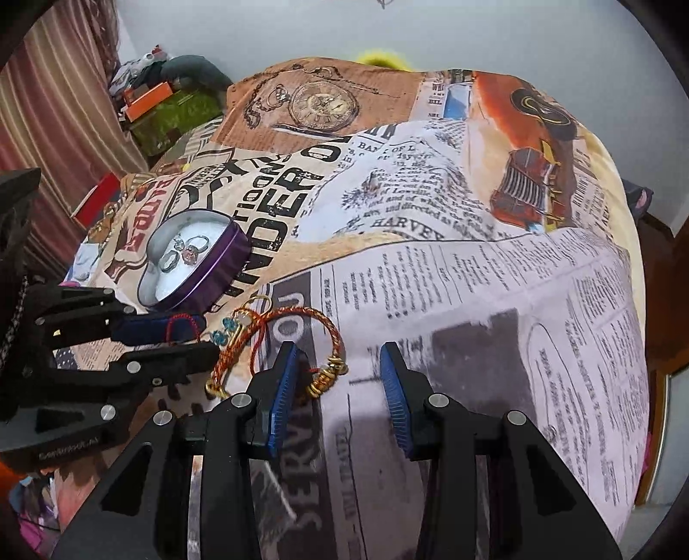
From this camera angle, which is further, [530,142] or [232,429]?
[530,142]

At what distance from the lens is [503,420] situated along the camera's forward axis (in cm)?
6.3

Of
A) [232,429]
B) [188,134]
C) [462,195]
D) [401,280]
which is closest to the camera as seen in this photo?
[232,429]

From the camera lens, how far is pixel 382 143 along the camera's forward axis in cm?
26.4

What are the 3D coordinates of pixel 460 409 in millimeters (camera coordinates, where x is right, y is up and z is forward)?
(37, -40, 71)

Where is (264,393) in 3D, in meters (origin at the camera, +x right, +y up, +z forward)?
(-0.026, -0.038, 0.080)

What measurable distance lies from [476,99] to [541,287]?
18.97 inches

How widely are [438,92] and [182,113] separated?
54.43 inches

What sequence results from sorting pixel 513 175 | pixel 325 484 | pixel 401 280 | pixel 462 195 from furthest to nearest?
1. pixel 513 175
2. pixel 462 195
3. pixel 401 280
4. pixel 325 484

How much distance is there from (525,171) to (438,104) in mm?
280

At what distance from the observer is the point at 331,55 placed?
0.946 meters

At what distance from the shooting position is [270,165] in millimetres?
251

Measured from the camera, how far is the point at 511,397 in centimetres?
11.0

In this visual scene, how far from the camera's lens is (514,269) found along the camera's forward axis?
0.145 metres

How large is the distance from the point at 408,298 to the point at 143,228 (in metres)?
0.304

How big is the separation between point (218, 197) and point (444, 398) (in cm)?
26.0

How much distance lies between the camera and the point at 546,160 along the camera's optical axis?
0.944 feet

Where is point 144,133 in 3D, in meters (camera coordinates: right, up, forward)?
(-1.183, 0.891, 1.077)

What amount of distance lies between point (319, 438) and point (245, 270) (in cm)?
14.1

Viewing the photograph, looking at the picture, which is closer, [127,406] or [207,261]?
[127,406]

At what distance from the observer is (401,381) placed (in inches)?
3.48

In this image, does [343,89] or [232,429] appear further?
[343,89]

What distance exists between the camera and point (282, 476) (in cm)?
8.8
